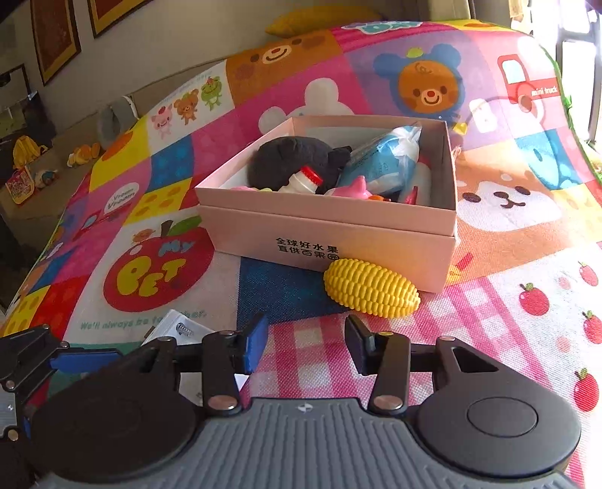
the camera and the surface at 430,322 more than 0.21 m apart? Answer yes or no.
no
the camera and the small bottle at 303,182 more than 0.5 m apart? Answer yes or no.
no
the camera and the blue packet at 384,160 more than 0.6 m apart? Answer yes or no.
no
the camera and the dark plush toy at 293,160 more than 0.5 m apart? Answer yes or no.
no
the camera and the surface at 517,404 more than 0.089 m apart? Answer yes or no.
no
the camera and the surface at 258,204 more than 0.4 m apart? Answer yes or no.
no
